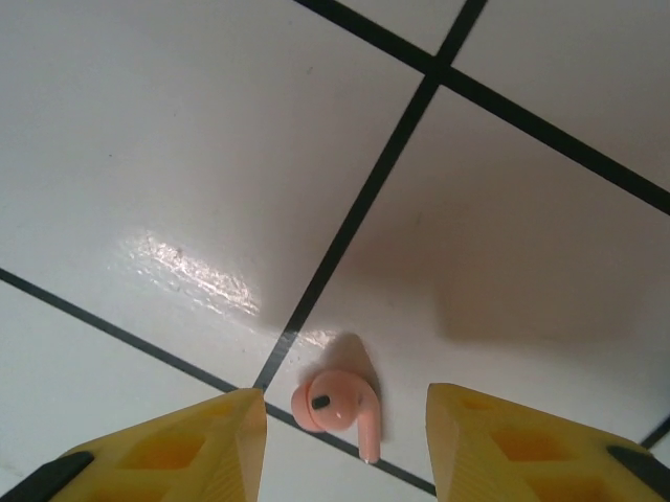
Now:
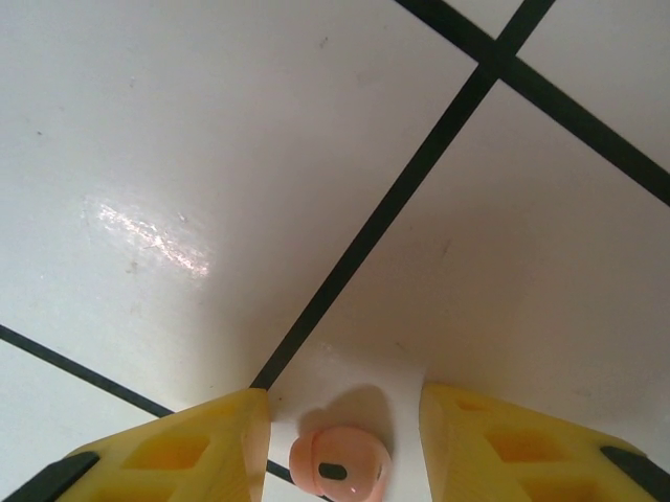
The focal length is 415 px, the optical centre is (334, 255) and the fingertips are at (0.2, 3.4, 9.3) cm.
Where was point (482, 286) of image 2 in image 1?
[447, 249]
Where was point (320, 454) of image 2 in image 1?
[313, 393]
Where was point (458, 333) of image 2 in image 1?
[430, 290]
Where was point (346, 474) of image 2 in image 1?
[331, 402]
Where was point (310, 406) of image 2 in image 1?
[307, 361]
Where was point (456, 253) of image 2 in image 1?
[425, 224]
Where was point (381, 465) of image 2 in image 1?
[362, 394]
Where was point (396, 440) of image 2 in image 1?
[382, 382]
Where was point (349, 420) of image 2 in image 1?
[336, 365]
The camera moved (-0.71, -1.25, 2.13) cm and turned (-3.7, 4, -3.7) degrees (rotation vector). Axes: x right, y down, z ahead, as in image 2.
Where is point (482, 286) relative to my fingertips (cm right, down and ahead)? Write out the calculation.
Match in image 1: (447, 249)
Lens distortion: small
With the camera's turn undone = (447, 249) rotated by (3.7, -4, 3.7) degrees = (418, 229)
Shift in x = 418 - 482 = -64 px
Pixels from centre = 418 - 334 = 84 px
Depth = (focal length × move right - pixels from centre × move ahead) / shift = (415 × (-0.71) - 84 × 2.13) / (-64) = (-294.65 - 178.92) / (-64) = -473.57 / (-64) = 7.4 cm
Right of the camera = (x - centre x) × depth / focal length = (482 - 334) × 7.4 / 415 = 2.6 cm
Down from the camera = (y - centre y) × depth / focal length = (286 - 255) × 7.4 / 415 = 0.6 cm
Offset = (right, down, depth) - fingertips = (2.6, 0.6, 7.4) - (0.2, 3.4, 9.3) = (2.4, -2.8, -1.9) cm
Between the fingers? no
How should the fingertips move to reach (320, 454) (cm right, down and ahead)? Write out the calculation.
Match in image 1: (313, 393)
Lens distortion: small
With the camera's turn undone = (313, 393) rotated by (3.7, -4, 3.7) degrees = (277, 362)
Shift in y = 362 - 454 = -92 px
Pixels from centre = 362 - 255 = 107 px
Depth = (focal length × move down - pixels from centre × move ahead) / shift = (415 × (-1.25) - 107 × 2.13) / (-92) = (-518.75 - 227.91) / (-92) = -746.66 / (-92) = 8.1 cm
Right of the camera = (x - centre x) × depth / focal length = (320 - 334) × 8.1 / 415 = -0.3 cm
Down from the camera = (y - centre y) × depth / focal length = (454 - 255) × 8.1 / 415 = 3.9 cm
Offset = (right, down, depth) - fingertips = (-0.3, 3.9, 8.1) - (0.2, 3.4, 9.3) = (-0.5, 0.5, -1.2) cm
Between the fingers? yes
